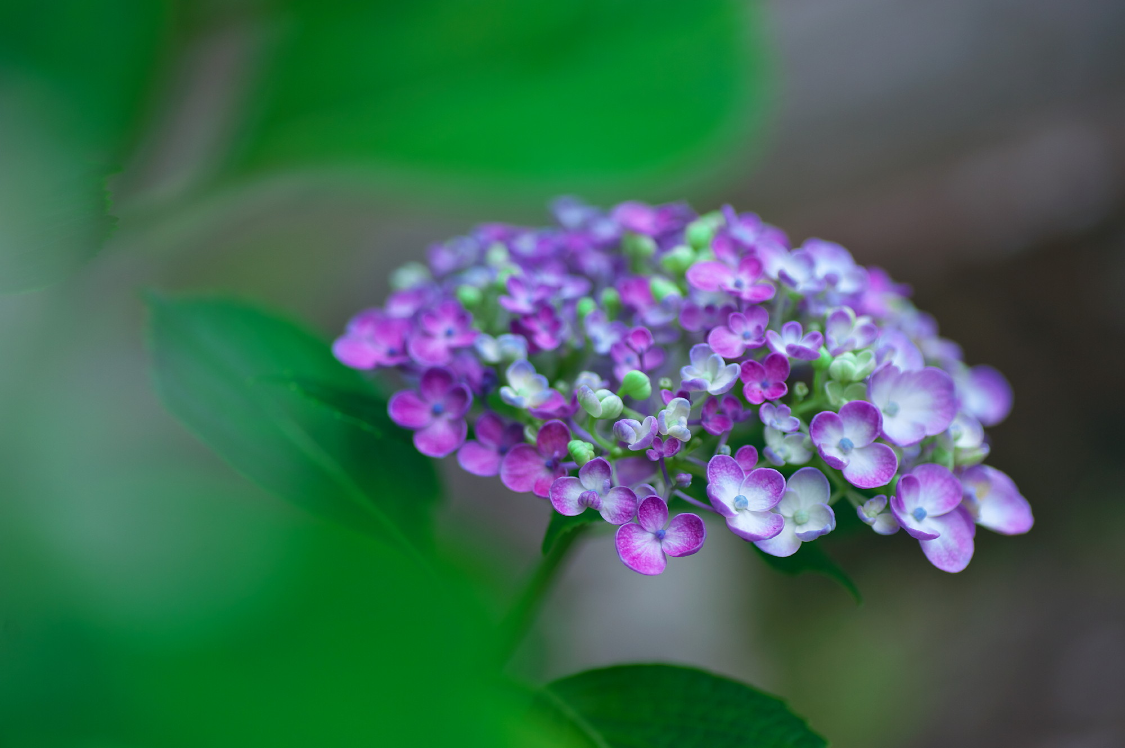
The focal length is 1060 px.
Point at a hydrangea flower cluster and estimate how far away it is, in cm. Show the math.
Position in the image: (693, 383)
Edges: (355, 316), (1025, 501)
Size in pixels = √((1025 − 355)² + (501 − 316)²) = 695 px
Actual size ≈ 13.6 cm
Depth = focal length × actual size / size in pixels = 1060 × 13.6 / 695 = 20.7 cm
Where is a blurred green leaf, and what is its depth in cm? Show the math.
Position in the image: (283, 418)
Edges: (148, 306), (427, 528)
Size in pixels = √((427 − 148)² + (528 − 306)²) = 357 px
Actual size ≈ 7.9 cm
Depth = focal length × actual size / size in pixels = 1060 × 7.9 / 357 = 23.5 cm
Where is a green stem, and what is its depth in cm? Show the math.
Position in the image: (534, 594)
Edges: (498, 658), (578, 525)
Size in pixels = √((578 − 498)² + (658 − 525)²) = 155 px
Actual size ≈ 3.3 cm
Depth = focal length × actual size / size in pixels = 1060 × 3.3 / 155 = 22.6 cm
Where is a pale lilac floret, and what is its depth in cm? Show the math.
Position in the image: (935, 515)
Edges: (913, 469), (961, 569)
Size in pixels = √((961 − 913)² + (569 − 469)²) = 111 px
Actual size ≈ 2.1 cm
Depth = focal length × actual size / size in pixels = 1060 × 2.1 / 111 = 20.1 cm
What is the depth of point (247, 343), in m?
0.24
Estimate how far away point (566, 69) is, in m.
0.31
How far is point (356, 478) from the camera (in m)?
0.23
